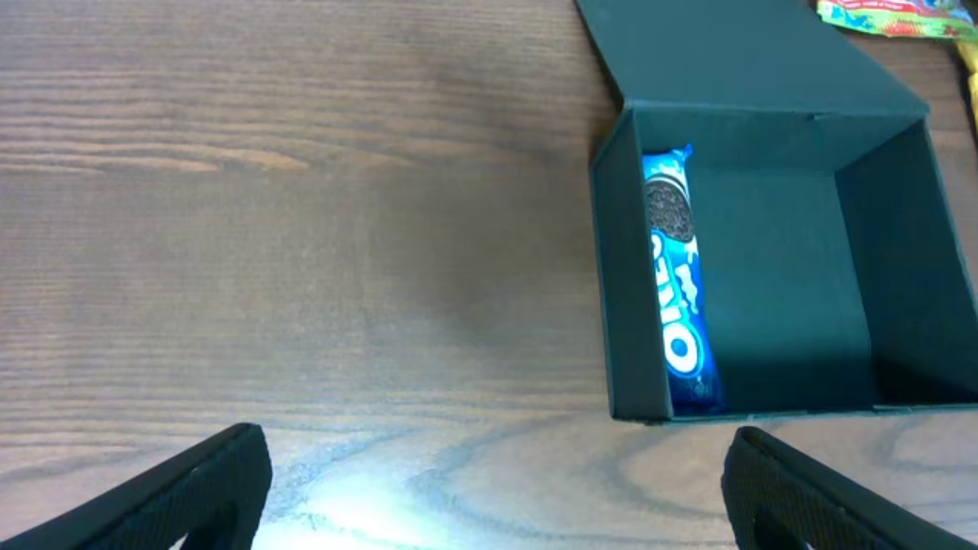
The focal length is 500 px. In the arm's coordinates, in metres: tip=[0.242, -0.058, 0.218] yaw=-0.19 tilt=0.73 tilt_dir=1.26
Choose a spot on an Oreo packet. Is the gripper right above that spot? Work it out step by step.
Oreo packet: pixel (677, 283)
Where the gripper would land: (450, 425)
Offset right in the picture: about 0.137 m
Offset up in the picture: about 0.085 m
Picture right, in the arm's axes = (cos(yaw), sin(yaw)) = (cos(-0.19), sin(-0.19)) = (0.982, -0.189)
Picture up, in the arm's axes = (-sin(yaw), cos(yaw)) = (0.189, 0.982)
Move = offset right * picture right + offset up * picture up = 0.137 * (0.982, -0.189) + 0.085 * (0.189, 0.982) = (0.151, 0.058) m
Goal = tip + move = (0.242, -0.058) + (0.151, 0.058) = (0.393, 0.000) m
Length of the move = sqrt(0.151^2 + 0.058^2) = 0.162 m
Lined up (within 0.02 m)? 0.162 >= 0.02, so no
